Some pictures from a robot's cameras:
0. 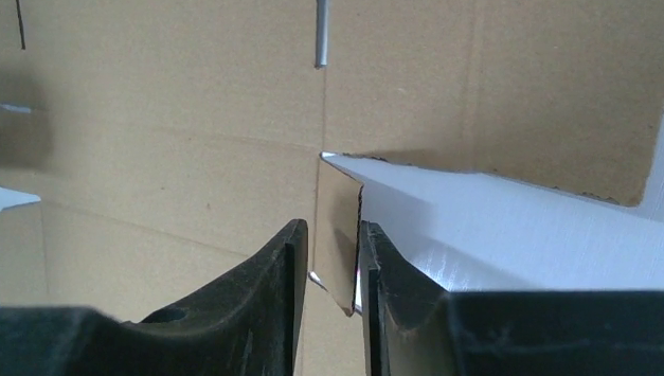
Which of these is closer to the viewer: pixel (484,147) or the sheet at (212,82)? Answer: Pixel (484,147), it seems.
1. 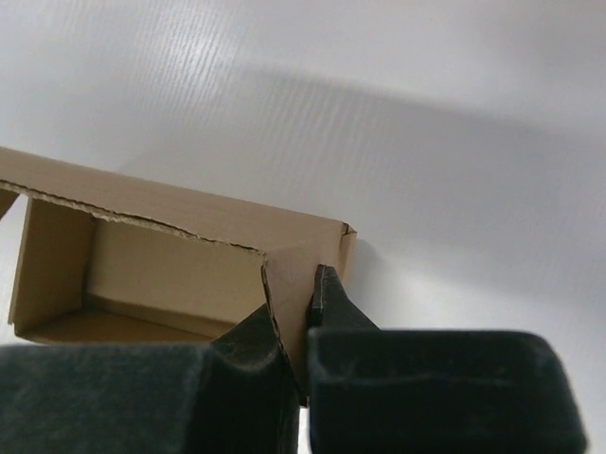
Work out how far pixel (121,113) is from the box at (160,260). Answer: roughly 0.104 m
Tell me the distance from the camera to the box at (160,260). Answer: Maybe 0.282 m.
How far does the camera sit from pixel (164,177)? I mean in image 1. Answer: About 0.283 m from the camera.
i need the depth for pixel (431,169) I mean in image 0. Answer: I'd estimate 0.151 m.
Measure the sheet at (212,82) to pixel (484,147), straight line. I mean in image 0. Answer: 0.108 m
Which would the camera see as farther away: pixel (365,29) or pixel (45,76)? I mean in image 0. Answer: Farther: pixel (45,76)
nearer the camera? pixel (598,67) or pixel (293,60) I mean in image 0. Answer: Pixel (598,67) is the nearer one.
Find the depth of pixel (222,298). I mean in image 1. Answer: Close to 0.275 m.
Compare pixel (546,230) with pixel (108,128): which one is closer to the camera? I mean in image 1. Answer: Pixel (546,230) is nearer.
